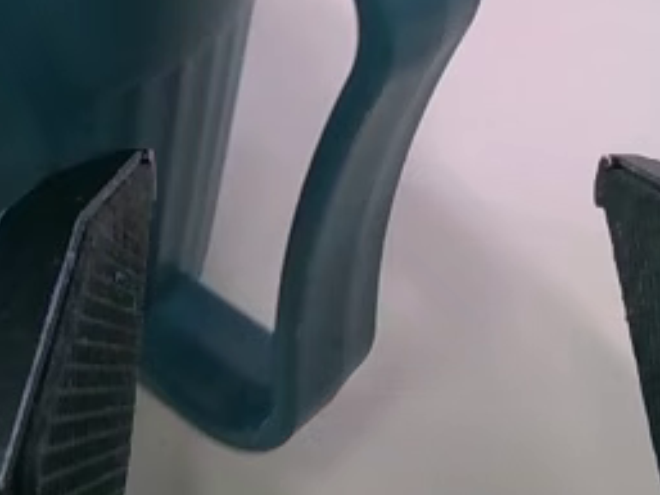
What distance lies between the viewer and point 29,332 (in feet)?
0.214

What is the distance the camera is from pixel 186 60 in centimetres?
10.6

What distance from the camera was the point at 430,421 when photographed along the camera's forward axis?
13.6 centimetres

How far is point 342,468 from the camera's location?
13.1 centimetres

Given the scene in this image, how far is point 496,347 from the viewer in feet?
0.470

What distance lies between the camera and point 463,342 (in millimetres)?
143

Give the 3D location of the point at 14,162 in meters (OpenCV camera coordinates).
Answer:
(-0.032, -0.009, 0.100)

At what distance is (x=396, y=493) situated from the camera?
13.0 cm

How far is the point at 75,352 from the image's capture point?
0.068 meters

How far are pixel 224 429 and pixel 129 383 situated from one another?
0.124ft

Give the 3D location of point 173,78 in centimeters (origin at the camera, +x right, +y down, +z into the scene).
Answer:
(-1.7, -1.8, 10.5)

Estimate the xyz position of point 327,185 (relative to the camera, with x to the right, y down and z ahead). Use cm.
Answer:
(0.0, -0.5, 8.7)

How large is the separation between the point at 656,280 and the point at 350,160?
0.093 feet

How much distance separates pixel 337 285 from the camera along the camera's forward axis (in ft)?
0.320
